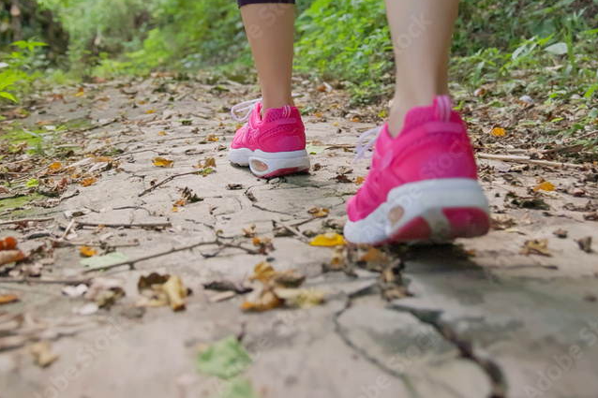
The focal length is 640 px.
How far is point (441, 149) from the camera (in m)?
0.462
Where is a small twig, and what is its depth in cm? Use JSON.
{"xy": [2, 278], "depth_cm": 48.2}
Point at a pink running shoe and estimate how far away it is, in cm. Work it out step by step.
Pixel: (418, 182)
Edge pixels: (379, 243), (459, 116)
Size in the image = sqrt((459 - 379)^2 + (243 - 116)^2) = 150 px
Real size: about 10.9 cm
Depth = focal length * real size / size in the image = 640 * 10.9 / 150 = 46.5 cm
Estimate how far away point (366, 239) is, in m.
0.505
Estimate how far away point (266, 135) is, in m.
0.757
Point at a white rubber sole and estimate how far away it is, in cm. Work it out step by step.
Pixel: (426, 214)
Edge pixels: (345, 229), (485, 201)
Size in the image = sqrt((485 - 345)^2 + (229 - 201)^2) = 143 px
Real size: about 10.0 cm
Depth = focal length * real size / size in the image = 640 * 10.0 / 143 = 44.8 cm
